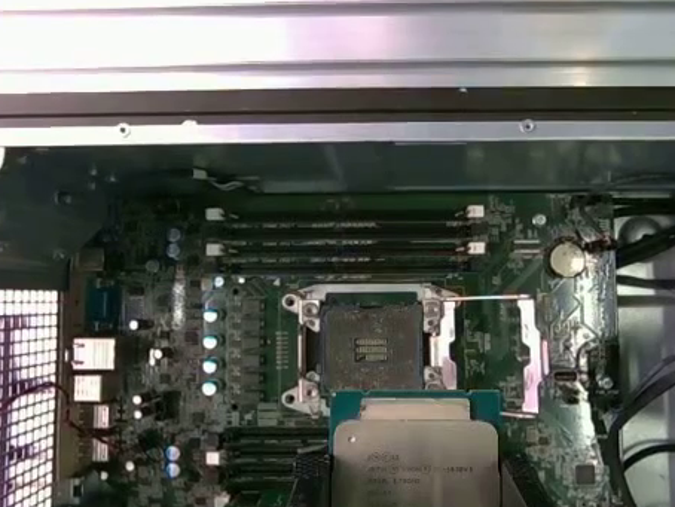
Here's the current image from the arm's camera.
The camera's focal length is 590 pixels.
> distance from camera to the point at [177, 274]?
354 millimetres.
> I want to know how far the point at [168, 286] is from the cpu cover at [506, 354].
200 millimetres.
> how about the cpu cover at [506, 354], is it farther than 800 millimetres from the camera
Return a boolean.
False
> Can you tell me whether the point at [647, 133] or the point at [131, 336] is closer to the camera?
The point at [647, 133].
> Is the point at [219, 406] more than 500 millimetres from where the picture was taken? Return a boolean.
False
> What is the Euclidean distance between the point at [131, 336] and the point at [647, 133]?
286 millimetres.
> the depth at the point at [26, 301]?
293 millimetres.
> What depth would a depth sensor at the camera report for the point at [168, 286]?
354 millimetres.
